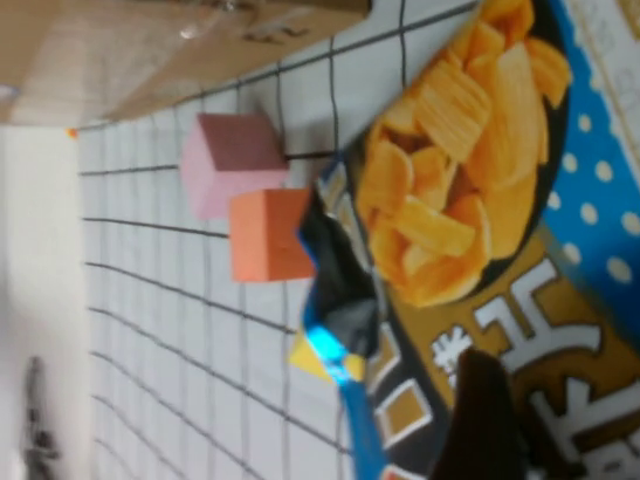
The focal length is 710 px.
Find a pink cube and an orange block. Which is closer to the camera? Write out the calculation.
Pink cube: at (232, 157), depth ≈ 29.4 cm
Orange block: at (269, 252), depth ≈ 24.7 cm
Compare the depths: 24.7 < 29.4
Closer: orange block
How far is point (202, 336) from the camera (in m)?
0.38
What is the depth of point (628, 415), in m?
0.11
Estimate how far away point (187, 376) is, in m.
0.40
